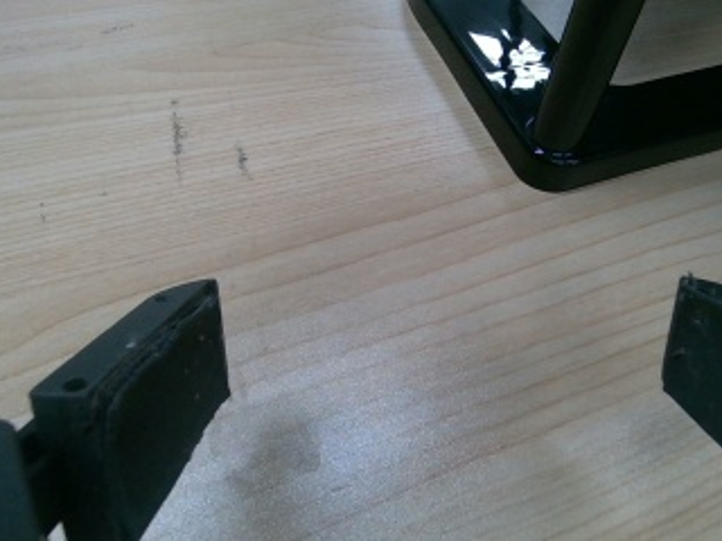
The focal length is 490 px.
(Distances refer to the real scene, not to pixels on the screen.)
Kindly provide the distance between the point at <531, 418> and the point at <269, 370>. I'd say 68 millimeters.
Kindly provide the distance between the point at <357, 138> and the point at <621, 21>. I'd say 89 millimeters.
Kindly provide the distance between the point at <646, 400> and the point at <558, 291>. I'd say 36 millimeters.
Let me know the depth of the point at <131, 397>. It's roughly 66 millimeters from the lens.
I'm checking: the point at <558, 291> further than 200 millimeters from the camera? no
